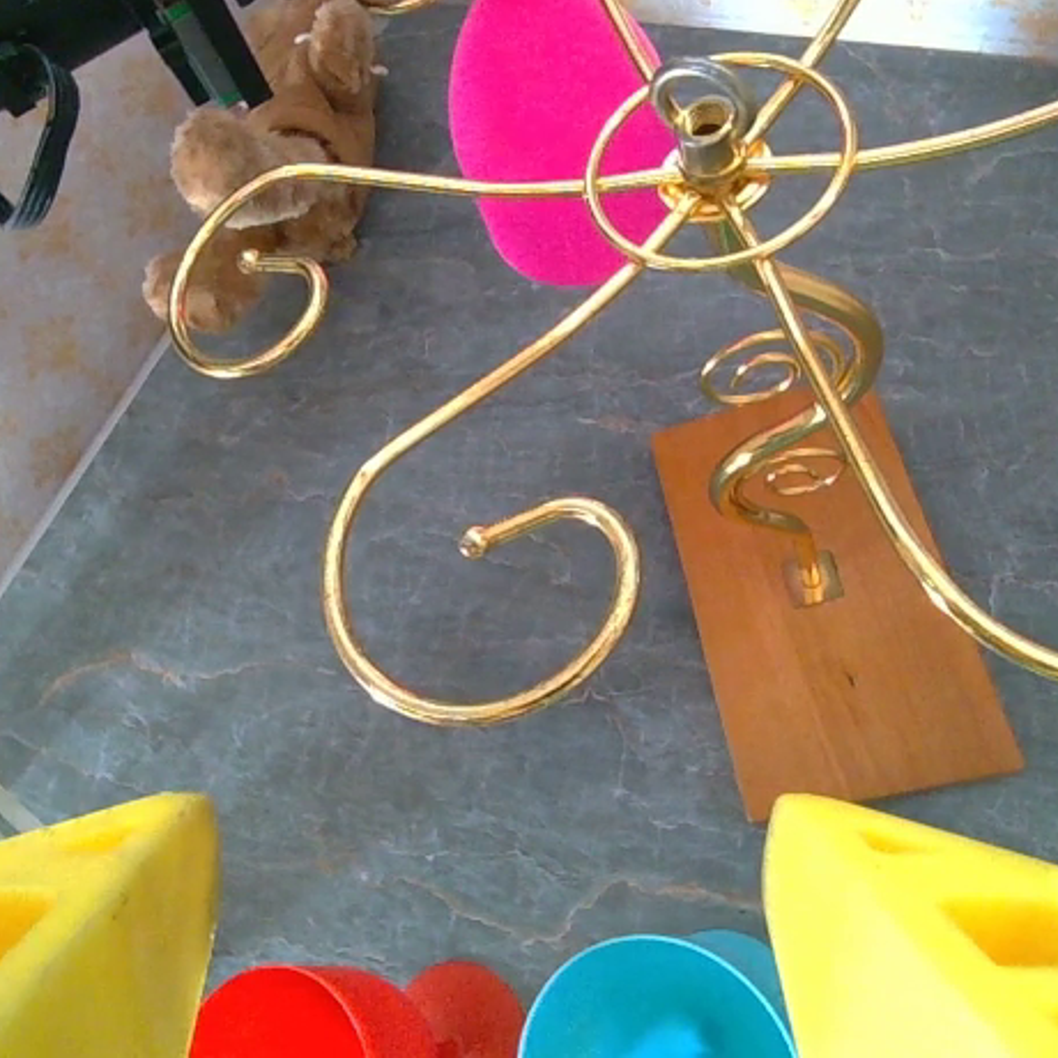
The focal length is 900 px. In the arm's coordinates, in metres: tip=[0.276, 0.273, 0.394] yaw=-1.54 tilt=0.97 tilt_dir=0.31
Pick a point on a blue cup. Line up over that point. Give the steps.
Blue cup: at (654, 1015)
Where the gripper would land: (797, 919)
Error right in the image ≈ -0.052 m
Error up in the image ≈ -0.035 m
Image right, in the arm's axes = (cos(yaw), sin(yaw)) = (cos(-1.54), sin(-1.54)) = (0.031, -1.000)
Image up, in the arm's axes = (-sin(yaw), cos(yaw)) = (1.000, 0.031)
Move = error right × image right + error up × image up = -0.052 × (0.031, -1.000) + (-0.035) × (1.000, 0.031) = (-0.037, 0.051) m
New position = tip + move = (0.276, 0.273) + (-0.037, 0.051) = (0.239, 0.324) m
Distance to move = √((-0.037)² + 0.051²) = 0.063 m
Already lined up (within 0.02 m)? 0.063 ≥ 0.02, so no
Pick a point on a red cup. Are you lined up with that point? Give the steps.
Red cup: at (323, 1020)
Where the gripper would land: (797, 919)
Error right in the image ≈ -0.177 m
Error up in the image ≈ -0.038 m
Image right, in the arm's axes = (cos(yaw), sin(yaw)) = (cos(-1.54), sin(-1.54)) = (0.031, -1.000)
Image up, in the arm's axes = (-sin(yaw), cos(yaw)) = (1.000, 0.031)
Move = error right × image right + error up × image up = -0.177 × (0.031, -1.000) + (-0.038) × (1.000, 0.031) = (-0.043, 0.176) m
New position = tip + move = (0.276, 0.273) + (-0.043, 0.176) = (0.233, 0.449) m
Distance to move = √((-0.043)² + 0.176²) = 0.181 m
Lined up (within 0.02 m)? 0.181 ≥ 0.02, so no
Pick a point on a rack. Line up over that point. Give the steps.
Rack: at (709, 127)
Where the gripper would land: (797, 919)
Error right in the image ≈ 0.029 m (measured in the arm's xy plane; from this camera angle, the point appears left of the landing spot)
Error up in the image ≈ 0.144 m
Image right, in the arm's axes = (cos(yaw), sin(yaw)) = (cos(-1.54), sin(-1.54)) = (0.031, -1.000)
Image up, in the arm's axes = (-sin(yaw), cos(yaw)) = (1.000, 0.031)
Move = error right × image right + error up × image up = 0.029 × (0.031, -1.000) + 0.144 × (1.000, 0.031) = (0.145, -0.025) m
New position = tip + move = (0.276, 0.273) + (0.145, -0.025) = (0.421, 0.248) m
Distance to move = √(0.145² + (-0.025)²) = 0.147 m
Already lined up (within 0.02 m)? 0.147 ≥ 0.02, so no
